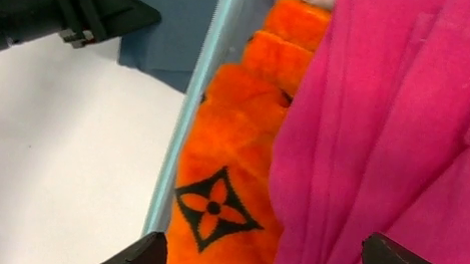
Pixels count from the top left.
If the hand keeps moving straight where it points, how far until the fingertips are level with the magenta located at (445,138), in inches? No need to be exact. ~3 inches
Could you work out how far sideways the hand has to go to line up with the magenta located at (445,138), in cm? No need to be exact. right 10 centimetres
